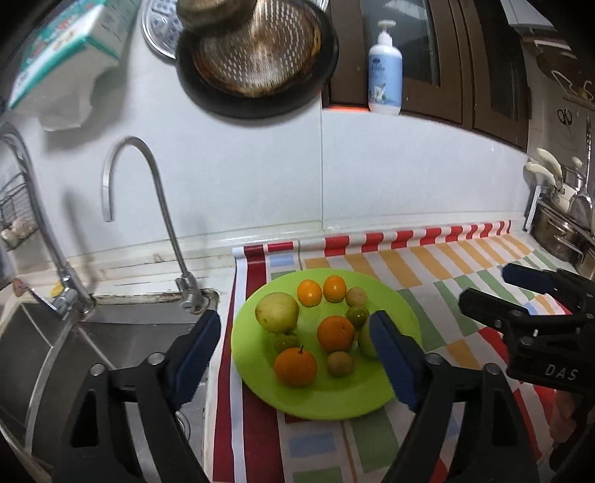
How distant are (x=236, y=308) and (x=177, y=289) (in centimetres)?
12.7

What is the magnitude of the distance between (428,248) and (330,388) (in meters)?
0.350

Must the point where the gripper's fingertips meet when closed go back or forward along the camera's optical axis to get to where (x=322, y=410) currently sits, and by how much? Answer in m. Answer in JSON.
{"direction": "forward", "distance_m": 0.037}

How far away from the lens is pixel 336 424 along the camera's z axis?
0.543 feet

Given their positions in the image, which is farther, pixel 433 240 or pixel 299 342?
pixel 433 240

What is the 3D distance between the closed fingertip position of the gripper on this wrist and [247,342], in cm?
13.6

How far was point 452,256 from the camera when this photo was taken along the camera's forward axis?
0.379 meters

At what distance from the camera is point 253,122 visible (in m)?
0.289

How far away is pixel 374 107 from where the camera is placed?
0.317 meters

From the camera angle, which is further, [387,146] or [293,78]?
[387,146]

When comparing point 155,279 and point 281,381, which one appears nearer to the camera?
point 281,381

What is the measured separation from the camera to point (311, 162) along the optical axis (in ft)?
1.096

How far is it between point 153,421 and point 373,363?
0.226 metres

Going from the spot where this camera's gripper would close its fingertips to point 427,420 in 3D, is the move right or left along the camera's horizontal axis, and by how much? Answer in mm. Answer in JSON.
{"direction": "right", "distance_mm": 38}

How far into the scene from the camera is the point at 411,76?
0.320m

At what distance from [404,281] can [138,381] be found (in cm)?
36.0

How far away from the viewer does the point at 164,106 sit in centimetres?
24.9

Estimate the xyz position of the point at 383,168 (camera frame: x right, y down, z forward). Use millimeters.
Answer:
(151, -144, 351)

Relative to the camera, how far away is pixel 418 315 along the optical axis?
0.887 feet

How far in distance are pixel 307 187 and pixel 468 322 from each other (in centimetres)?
32.5

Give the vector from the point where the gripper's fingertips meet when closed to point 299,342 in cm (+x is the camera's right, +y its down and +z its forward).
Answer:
(0.5, 6.0, 9.8)

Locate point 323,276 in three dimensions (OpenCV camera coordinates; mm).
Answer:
(41, 36, 331)

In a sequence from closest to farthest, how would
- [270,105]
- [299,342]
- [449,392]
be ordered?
[449,392]
[299,342]
[270,105]

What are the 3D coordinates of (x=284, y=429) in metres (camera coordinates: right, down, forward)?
(-0.009, 0.163, 0.164)

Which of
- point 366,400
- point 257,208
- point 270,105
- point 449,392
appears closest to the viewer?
point 449,392

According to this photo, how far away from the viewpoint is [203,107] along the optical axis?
25.9 centimetres

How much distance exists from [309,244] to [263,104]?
0.230 meters
